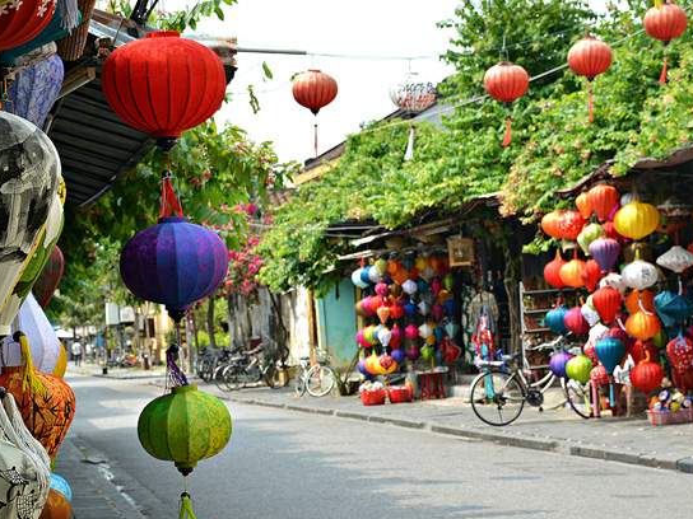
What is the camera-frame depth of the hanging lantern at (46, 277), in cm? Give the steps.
Edge pixels: (58, 246), (42, 308)
Actual size across the line of sight ≈ 32.8 cm
Size in the image = √((58 - 42)² + (308 - 246)²) = 64 px
Focal length ≈ 1040 px
Depth = focal length · actual size / size in the image = 1040 · 32.8 / 64 = 533.0 cm
